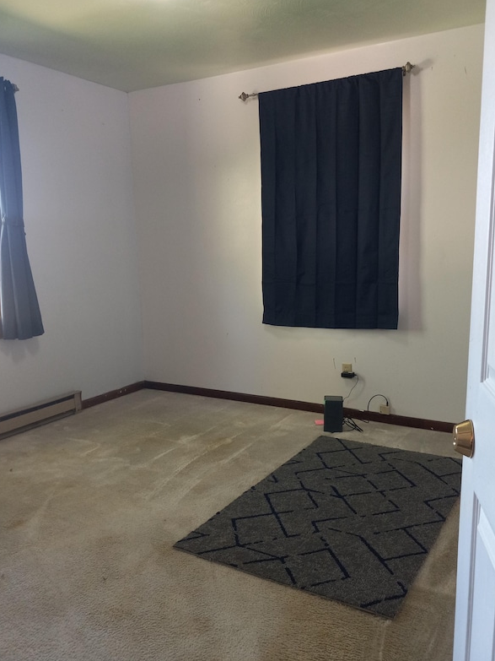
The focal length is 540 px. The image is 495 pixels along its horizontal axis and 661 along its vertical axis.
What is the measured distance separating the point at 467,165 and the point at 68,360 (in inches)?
123

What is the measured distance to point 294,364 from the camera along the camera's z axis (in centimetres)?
412

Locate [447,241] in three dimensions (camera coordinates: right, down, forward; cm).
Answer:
(129, -57, 348)

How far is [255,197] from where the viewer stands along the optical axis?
13.4 ft

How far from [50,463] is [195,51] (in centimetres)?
278

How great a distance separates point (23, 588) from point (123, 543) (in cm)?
43

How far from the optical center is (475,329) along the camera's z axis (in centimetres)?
100

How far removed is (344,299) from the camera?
3.77 meters

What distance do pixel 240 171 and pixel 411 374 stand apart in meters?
1.97

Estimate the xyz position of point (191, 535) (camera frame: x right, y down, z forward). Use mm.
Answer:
(-250, 906, 2360)

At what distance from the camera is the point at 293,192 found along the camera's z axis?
3.85 metres

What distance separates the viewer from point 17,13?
293cm

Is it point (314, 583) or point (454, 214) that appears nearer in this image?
point (314, 583)

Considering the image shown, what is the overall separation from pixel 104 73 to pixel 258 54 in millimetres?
1193

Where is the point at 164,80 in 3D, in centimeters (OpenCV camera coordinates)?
(-65, -195, 422)

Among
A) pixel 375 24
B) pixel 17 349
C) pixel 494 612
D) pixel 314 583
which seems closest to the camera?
pixel 494 612

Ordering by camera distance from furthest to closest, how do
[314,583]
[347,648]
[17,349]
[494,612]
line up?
[17,349] > [314,583] > [347,648] > [494,612]

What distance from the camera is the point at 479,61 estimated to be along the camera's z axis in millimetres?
3216

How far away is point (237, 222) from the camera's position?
4.20 meters

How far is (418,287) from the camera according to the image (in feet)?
11.8

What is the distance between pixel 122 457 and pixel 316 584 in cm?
164

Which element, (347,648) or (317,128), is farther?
(317,128)

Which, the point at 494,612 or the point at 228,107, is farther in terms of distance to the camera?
the point at 228,107
